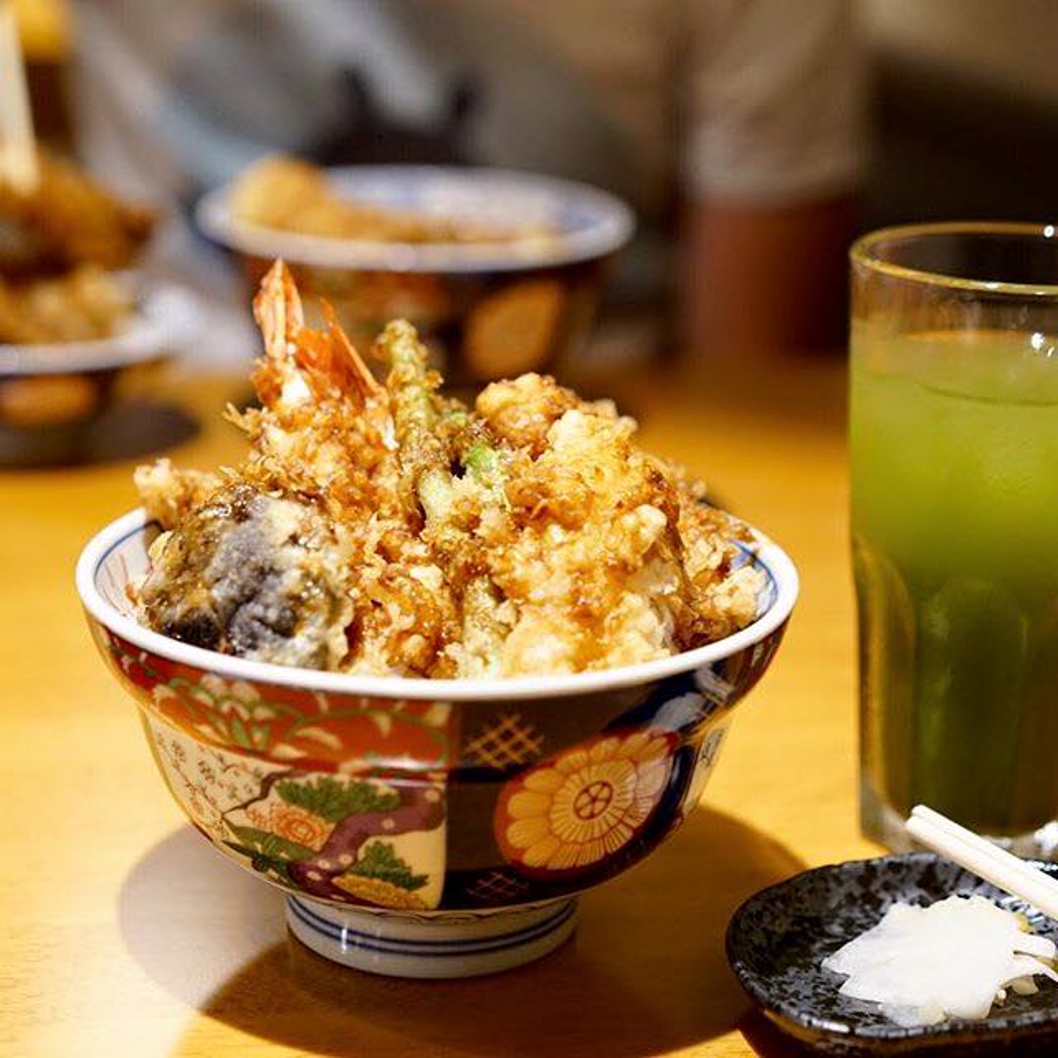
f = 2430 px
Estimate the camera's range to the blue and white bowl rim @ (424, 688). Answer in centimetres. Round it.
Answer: 49 cm.
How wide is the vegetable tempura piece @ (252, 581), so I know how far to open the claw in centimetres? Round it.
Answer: 4 cm.
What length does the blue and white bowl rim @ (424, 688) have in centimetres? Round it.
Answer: 14 cm.
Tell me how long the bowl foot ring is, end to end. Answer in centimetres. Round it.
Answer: 6 cm.
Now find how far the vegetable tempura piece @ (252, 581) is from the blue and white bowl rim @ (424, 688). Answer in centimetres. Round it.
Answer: 5 cm.
